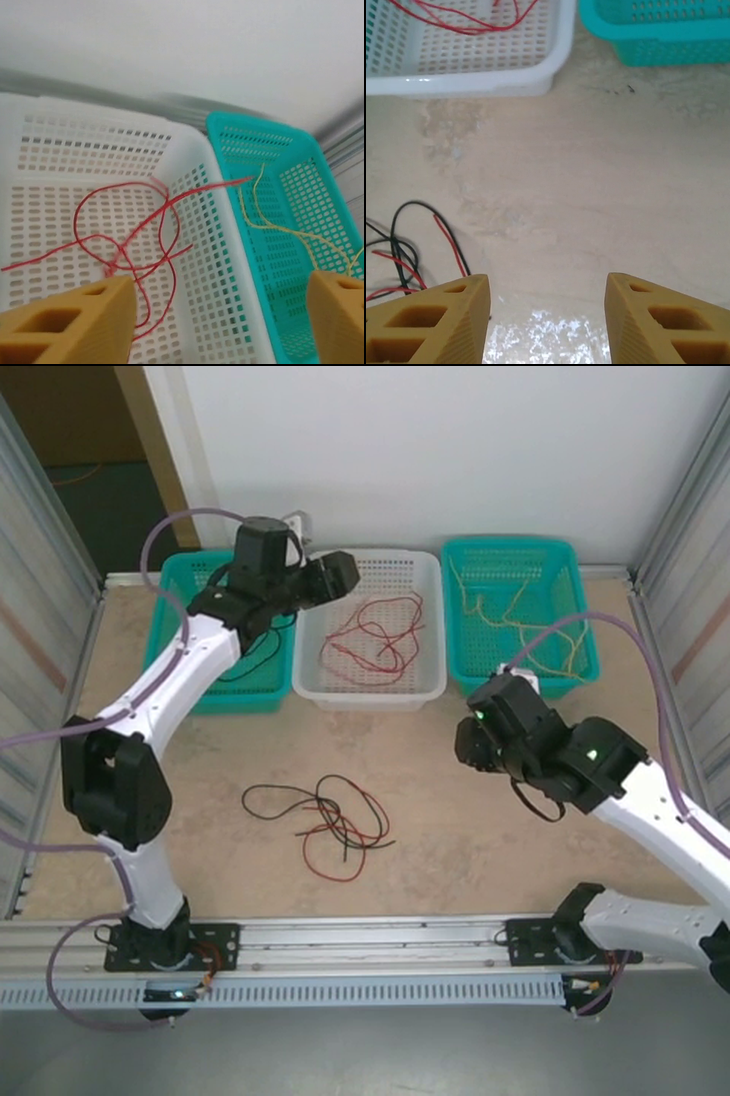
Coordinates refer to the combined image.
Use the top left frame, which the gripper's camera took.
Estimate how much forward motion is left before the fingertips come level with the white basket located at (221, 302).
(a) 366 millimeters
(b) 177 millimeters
(b)
